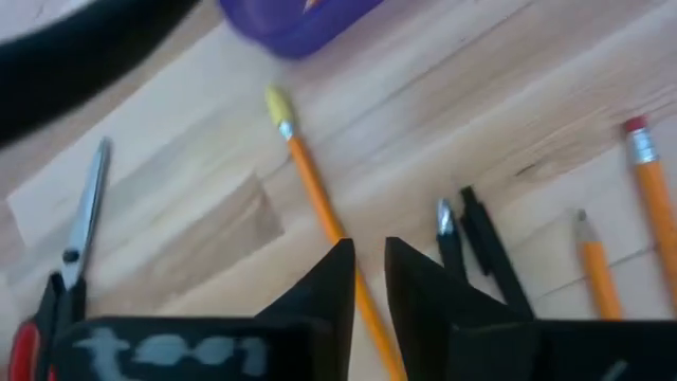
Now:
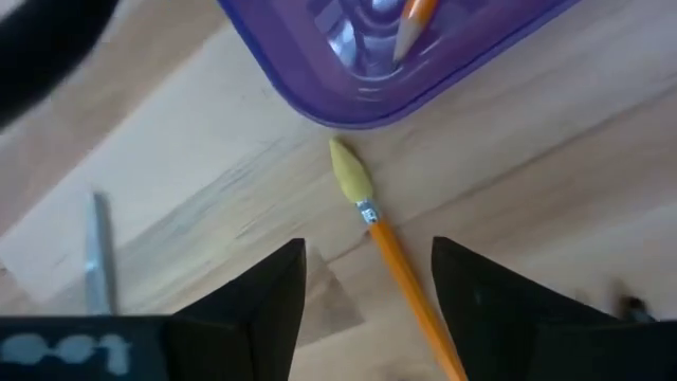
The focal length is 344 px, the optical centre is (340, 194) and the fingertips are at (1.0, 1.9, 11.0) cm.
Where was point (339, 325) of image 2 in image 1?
[265, 238]
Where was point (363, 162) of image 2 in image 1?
[289, 102]
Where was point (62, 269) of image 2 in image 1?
[60, 210]
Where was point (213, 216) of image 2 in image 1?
[188, 151]
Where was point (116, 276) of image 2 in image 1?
[101, 212]
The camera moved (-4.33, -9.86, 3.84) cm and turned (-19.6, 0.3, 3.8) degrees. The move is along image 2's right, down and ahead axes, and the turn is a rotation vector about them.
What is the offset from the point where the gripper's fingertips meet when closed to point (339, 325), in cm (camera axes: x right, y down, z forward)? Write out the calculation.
Same point in image 1: (265, 238)
Lens distortion: small
With the camera's turn undone = (265, 238) rotated by (19.6, -0.3, -3.8) degrees = (261, 124)
Shift in y = 124 − 325 = -201 px
Pixels from centre = 124 − 194 = -70 px
Depth = (focal length × move down − pixels from centre × move ahead) ÷ shift = (344 × (-9.86) − (-70) × 3.84) ÷ (-201) = (-3391.84 − (-268.8)) ÷ (-201) = -3123.04 ÷ (-201) = 15.5 cm
Right of the camera = (x − centre x) × depth ÷ focal length = (339 − 340) × 15.5 ÷ 344 = 0.0 cm
Down from the camera = (y − centre y) × depth ÷ focal length = (325 − 194) × 15.5 ÷ 344 = 5.9 cm
Offset = (right, down, depth) − fingertips = (0.0, 5.9, 15.5) − (1.0, 1.9, 11.0) = (-1.0, 4.0, 4.5) cm
Between the fingers? no
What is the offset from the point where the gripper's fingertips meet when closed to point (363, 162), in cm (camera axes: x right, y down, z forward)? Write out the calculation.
Same point in image 1: (289, 102)
Lens distortion: small
With the camera's turn undone = (289, 102) rotated by (19.6, -0.3, -3.8) degrees = (267, -38)
Shift in y = -38 − 162 = -200 px
Pixels from centre = -38 − 194 = -232 px
Depth = (focal length × move down − pixels from centre × move ahead) ÷ shift = (344 × (-9.86) − (-232) × 3.84) ÷ (-200) = (-3391.84 − (-890.88)) ÷ (-200) = -2500.96 ÷ (-200) = 12.5 cm
Right of the camera = (x − centre x) × depth ÷ focal length = (363 − 340) × 12.5 ÷ 344 = 0.8 cm
Down from the camera = (y − centre y) × depth ÷ focal length = (162 − 194) × 12.5 ÷ 344 = -1.2 cm
Offset = (right, down, depth) − fingertips = (0.8, -1.2, 12.5) − (1.0, 1.9, 11.0) = (-0.2, -3.1, 1.5) cm
Between the fingers? no
